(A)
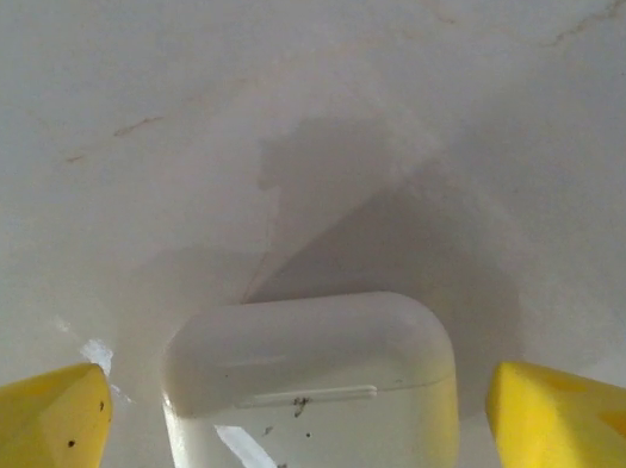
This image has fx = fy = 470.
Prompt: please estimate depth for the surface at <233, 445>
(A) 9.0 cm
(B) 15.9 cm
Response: (A)

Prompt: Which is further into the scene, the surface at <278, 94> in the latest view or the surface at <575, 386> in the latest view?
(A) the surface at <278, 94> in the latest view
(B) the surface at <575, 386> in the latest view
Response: (A)

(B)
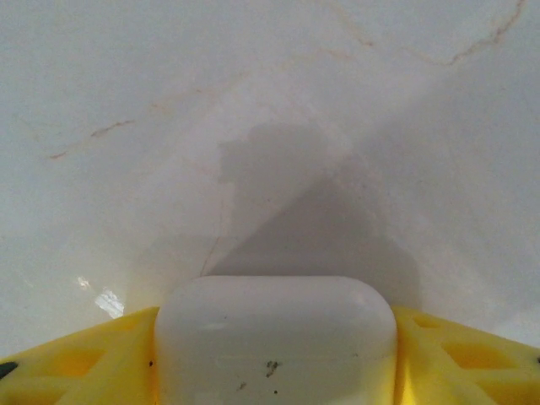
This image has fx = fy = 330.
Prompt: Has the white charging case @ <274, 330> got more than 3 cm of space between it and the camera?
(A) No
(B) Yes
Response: (B)

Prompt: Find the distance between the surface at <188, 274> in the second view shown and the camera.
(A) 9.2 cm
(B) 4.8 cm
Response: (A)

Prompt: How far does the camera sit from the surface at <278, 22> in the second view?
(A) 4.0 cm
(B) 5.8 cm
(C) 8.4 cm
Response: (C)

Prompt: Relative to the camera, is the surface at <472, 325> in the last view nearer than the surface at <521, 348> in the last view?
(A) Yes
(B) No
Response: (B)

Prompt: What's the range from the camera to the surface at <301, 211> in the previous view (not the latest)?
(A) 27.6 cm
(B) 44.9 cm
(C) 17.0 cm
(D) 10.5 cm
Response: (D)

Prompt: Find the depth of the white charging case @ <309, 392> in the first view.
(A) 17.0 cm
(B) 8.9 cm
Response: (B)

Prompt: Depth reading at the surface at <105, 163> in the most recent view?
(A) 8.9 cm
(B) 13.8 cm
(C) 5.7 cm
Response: (A)

